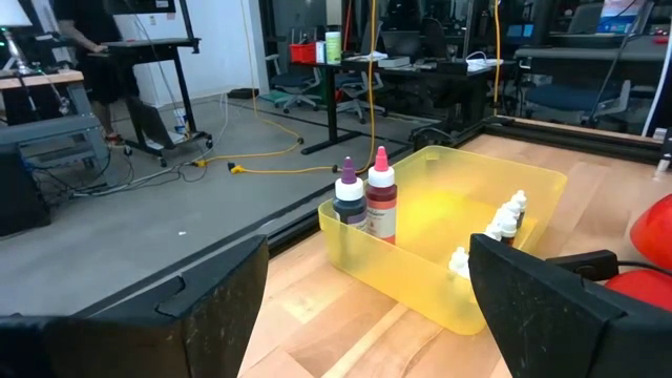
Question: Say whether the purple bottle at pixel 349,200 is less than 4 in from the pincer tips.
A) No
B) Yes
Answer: A) No

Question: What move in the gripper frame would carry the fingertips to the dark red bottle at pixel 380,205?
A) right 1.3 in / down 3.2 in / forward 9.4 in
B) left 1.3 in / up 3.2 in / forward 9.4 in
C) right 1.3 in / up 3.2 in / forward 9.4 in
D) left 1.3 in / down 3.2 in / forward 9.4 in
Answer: A) right 1.3 in / down 3.2 in / forward 9.4 in

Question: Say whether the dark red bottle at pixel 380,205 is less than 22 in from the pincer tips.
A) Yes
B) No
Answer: A) Yes

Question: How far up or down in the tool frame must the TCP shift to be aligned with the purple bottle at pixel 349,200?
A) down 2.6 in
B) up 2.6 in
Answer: A) down 2.6 in

